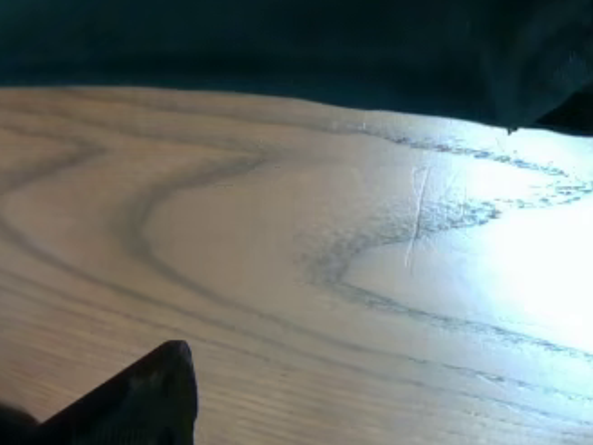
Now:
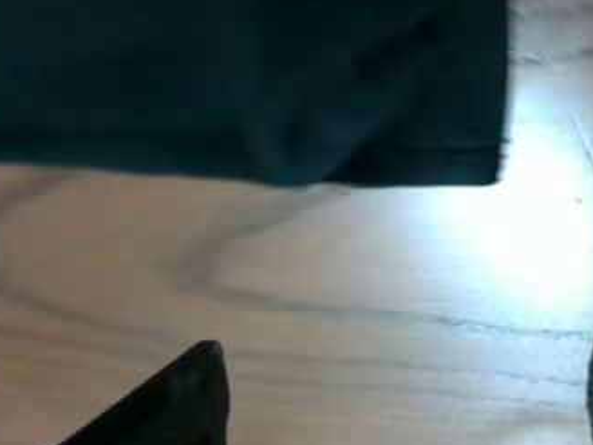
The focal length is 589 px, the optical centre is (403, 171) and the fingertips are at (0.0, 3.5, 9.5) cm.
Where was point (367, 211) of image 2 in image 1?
[498, 240]
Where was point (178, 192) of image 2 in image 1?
[333, 201]
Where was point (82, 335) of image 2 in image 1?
[207, 310]
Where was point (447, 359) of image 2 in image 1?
[542, 378]
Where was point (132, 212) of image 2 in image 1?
[286, 211]
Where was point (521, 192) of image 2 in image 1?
out of view
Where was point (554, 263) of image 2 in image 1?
out of view
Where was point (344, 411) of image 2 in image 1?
[435, 412]
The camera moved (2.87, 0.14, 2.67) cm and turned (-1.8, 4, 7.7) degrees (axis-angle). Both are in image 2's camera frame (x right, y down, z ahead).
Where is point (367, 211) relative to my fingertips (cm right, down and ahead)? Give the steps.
Same point in image 1: (498, 240)
Lens distortion: small
Corrected for the turn = (498, 240) rotated by (1.8, -4, -7.7) degrees = (463, 210)
Shift in x = 463 − 367 = 96 px
Pixels from centre = 463 − 403 = 60 px
Depth = (focal length × move right − pixels from centre × move ahead) / shift = (589 × 2.87 − 60 × 2.67) / 96 = (1690.43 − 160.2) / 96 = 1530.23 / 96 = 15.9 cm
Right of the camera = (x − centre x) × depth / focal length = (367 − 403) × 15.9 / 589 = -1.0 cm
Down from the camera = (y − centre y) × depth / focal length = (211 − 171) × 15.9 / 589 = 1.1 cm
Offset = (right, down, depth) − fingertips = (-1.0, 1.1, 15.9) − (0.0, 3.5, 9.5) = (-1.0, -2.4, 6.4) cm
Is that point where the fingertips would close? no
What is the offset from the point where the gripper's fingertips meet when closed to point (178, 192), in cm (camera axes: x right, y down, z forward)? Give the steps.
Same point in image 1: (333, 201)
Lens distortion: small
Corrected for the turn = (333, 201) rotated by (1.8, -4, -7.7) degrees = (295, 195)
Shift in x = 295 − 178 = 117 px
Pixels from centre = 295 − 403 = -108 px
Depth = (focal length × move right − pixels from centre × move ahead) / shift = (589 × 2.87 − (-108) × 2.67) / 117 = (1690.43 − (-288.36)) / 117 = 1978.79 / 117 = 16.9 cm
Right of the camera = (x − centre x) × depth / focal length = (178 − 403) × 16.9 / 589 = -6.5 cm
Down from the camera = (y − centre y) × depth / focal length = (192 − 171) × 16.9 / 589 = 0.6 cm
Offset = (right, down, depth) − fingertips = (-6.5, 0.6, 16.9) − (0.0, 3.5, 9.5) = (-6.5, -2.9, 7.4) cm
Is that point where the fingertips would close? no
